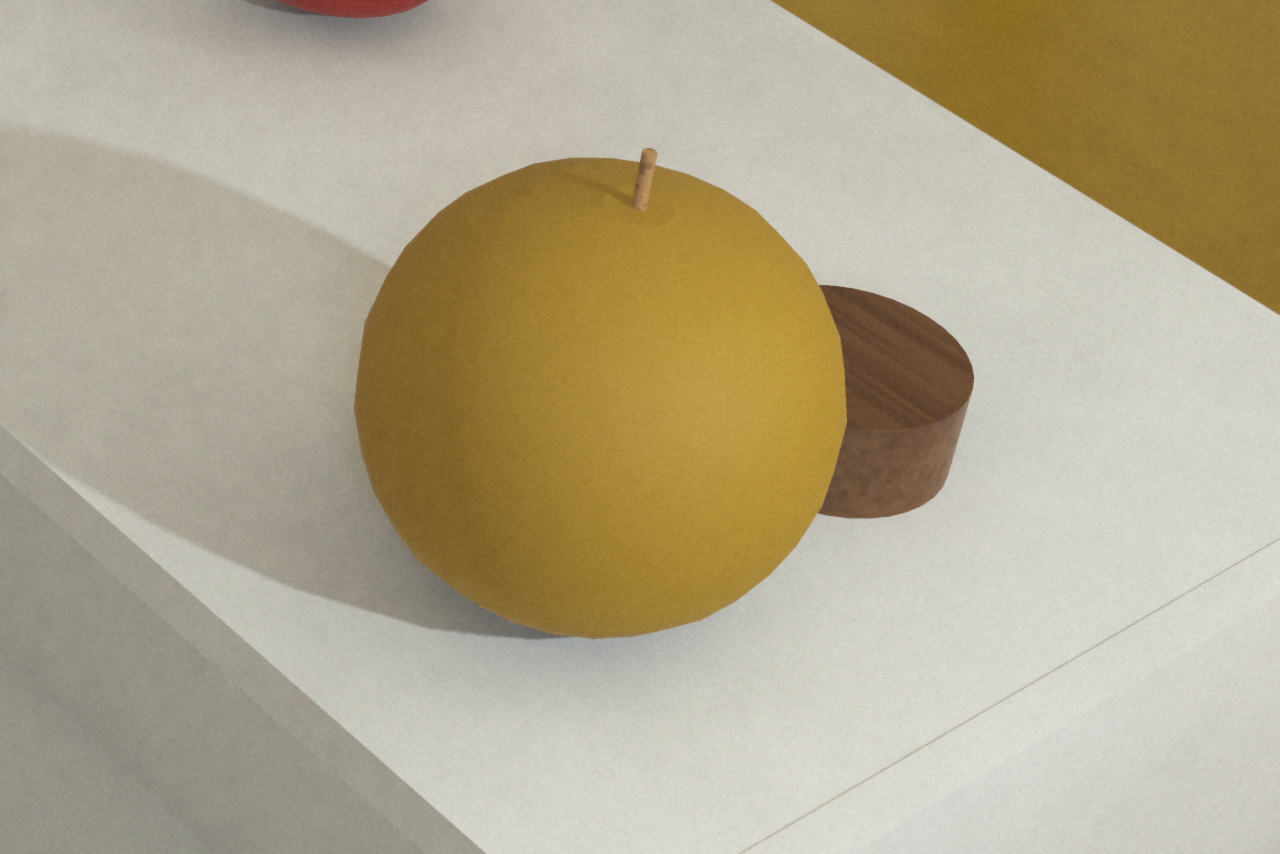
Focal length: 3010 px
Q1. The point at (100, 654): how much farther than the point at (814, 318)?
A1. 19.8cm

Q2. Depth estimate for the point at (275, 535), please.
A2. 52.2cm

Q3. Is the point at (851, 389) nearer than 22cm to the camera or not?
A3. no

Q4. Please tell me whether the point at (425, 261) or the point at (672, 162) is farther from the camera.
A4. the point at (672, 162)

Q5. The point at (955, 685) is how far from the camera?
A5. 52.0cm

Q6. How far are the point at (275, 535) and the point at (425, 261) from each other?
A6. 6.5cm

